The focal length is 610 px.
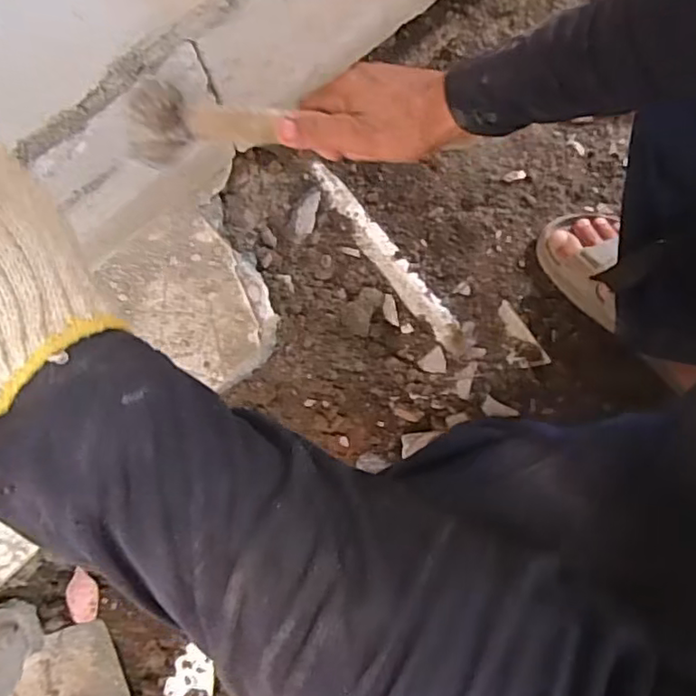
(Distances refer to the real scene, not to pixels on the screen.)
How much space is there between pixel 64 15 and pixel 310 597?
383mm

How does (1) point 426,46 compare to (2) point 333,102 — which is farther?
(1) point 426,46

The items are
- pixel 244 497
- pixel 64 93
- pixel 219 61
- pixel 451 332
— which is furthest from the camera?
pixel 451 332

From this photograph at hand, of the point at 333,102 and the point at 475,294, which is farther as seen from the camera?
the point at 475,294

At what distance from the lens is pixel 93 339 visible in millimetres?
184

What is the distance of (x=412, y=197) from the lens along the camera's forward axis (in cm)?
73.5

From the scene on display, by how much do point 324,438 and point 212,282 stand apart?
22.7 cm

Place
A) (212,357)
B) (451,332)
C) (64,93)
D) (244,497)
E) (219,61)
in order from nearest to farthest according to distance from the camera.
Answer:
(244,497)
(64,93)
(219,61)
(212,357)
(451,332)

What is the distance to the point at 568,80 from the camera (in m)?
0.405

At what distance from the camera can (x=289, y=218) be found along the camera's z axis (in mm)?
730

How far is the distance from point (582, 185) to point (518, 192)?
0.302 ft

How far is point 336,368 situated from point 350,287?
0.318 feet

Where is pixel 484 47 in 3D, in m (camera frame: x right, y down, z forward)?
(0.168, -0.372, 0.758)

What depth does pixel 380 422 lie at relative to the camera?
2.400 feet

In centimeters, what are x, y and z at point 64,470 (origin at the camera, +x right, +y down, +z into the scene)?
(-7.7, 3.3, 16.7)

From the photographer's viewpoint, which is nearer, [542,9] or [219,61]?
[219,61]

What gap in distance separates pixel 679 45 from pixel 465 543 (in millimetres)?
333

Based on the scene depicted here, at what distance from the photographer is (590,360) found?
0.694 meters

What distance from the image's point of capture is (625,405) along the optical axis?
0.685m

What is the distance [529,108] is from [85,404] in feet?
1.212

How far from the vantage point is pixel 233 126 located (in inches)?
17.69

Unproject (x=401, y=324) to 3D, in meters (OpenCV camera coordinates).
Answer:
(0.063, -0.027, 0.717)

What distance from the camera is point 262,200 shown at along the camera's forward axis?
0.725 metres
